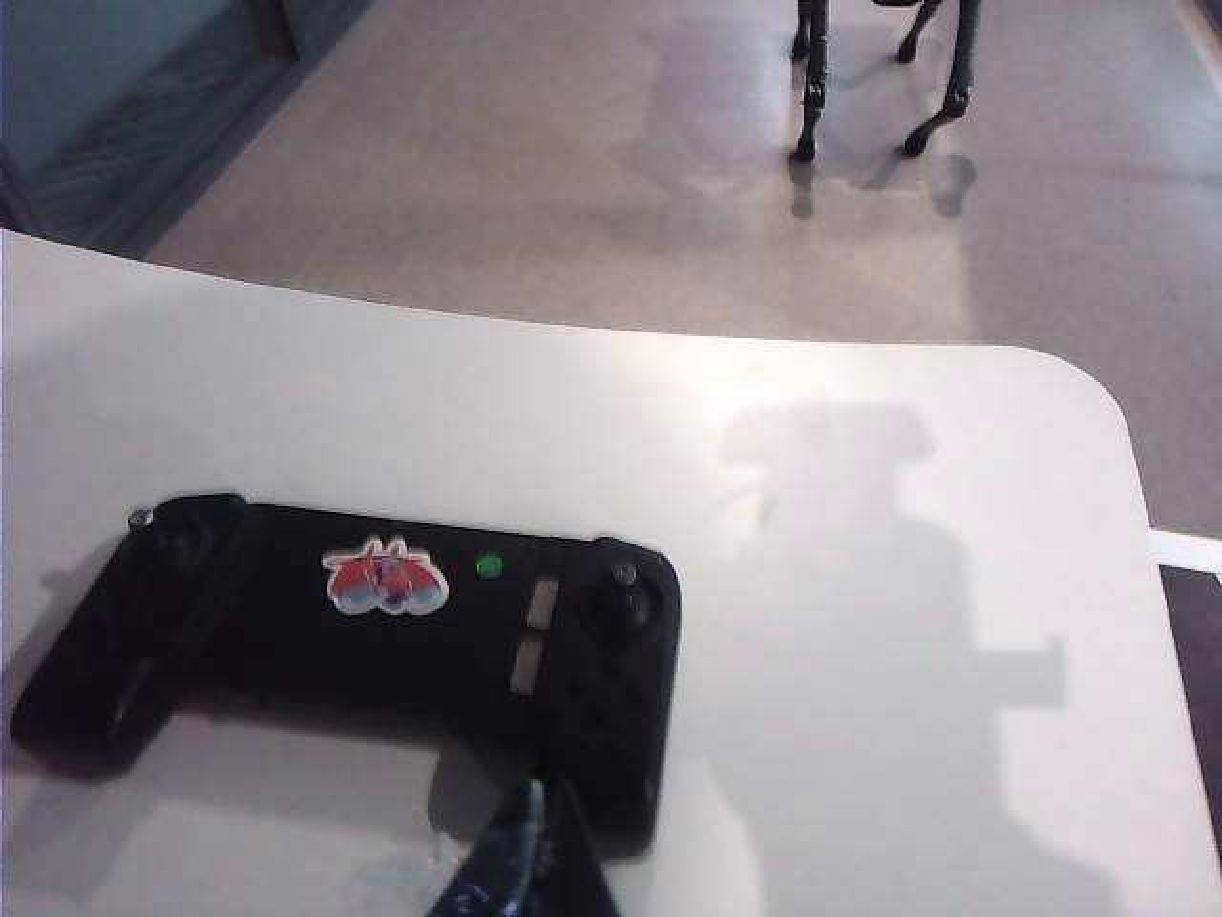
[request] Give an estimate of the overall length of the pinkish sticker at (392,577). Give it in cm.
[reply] ~4.3 cm
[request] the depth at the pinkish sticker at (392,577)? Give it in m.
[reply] ~0.324 m
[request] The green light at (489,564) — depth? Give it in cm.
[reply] ~32.8 cm
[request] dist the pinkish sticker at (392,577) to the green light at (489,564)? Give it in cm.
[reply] ~3.6 cm
